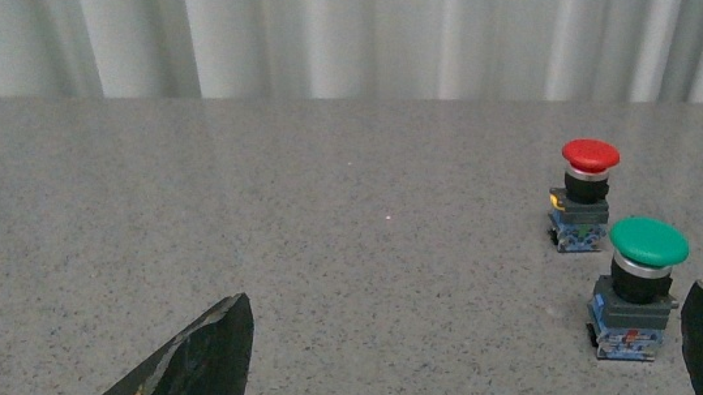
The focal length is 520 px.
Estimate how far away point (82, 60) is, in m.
0.65
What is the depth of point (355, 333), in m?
0.30
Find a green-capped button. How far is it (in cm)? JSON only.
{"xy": [650, 241], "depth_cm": 26.3}
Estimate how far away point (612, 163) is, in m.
0.34
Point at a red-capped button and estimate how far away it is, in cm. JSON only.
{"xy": [588, 155], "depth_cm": 34.4}
